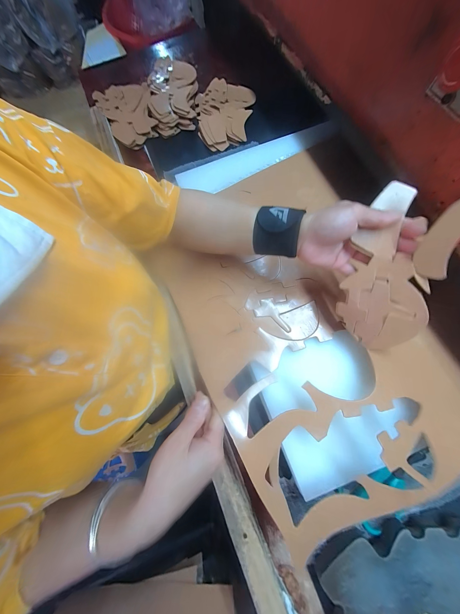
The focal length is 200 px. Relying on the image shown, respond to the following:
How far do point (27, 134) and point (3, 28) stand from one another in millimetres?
1227

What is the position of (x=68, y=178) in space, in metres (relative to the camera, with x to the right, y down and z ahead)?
(-0.148, -0.118, 0.183)

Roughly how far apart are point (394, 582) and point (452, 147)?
53.4 centimetres

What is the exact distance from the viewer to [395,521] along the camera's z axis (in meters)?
0.270

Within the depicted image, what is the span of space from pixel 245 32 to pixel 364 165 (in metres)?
0.455

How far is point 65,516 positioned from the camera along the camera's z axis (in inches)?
8.17

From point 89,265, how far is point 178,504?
0.246 metres

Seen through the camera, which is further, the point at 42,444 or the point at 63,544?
the point at 63,544

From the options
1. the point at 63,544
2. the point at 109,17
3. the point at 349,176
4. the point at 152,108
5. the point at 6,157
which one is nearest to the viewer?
the point at 6,157

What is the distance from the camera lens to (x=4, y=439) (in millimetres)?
135

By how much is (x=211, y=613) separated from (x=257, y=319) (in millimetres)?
854

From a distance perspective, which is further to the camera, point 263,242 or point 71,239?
point 263,242

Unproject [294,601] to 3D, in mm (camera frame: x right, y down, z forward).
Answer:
(88, 399, 269)

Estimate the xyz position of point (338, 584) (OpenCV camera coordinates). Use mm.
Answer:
(134, 342, 245)

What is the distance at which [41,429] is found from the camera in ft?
0.486

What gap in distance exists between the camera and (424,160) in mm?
269

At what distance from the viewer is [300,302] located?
0.325m

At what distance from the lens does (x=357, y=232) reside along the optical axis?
22.6cm

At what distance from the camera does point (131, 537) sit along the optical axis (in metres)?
0.188

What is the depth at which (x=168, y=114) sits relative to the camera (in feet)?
1.525

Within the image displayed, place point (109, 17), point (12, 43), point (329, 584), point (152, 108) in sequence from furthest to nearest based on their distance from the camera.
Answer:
point (109, 17) > point (12, 43) > point (152, 108) > point (329, 584)

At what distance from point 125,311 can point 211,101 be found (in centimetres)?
59.8

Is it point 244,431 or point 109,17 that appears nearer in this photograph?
point 244,431
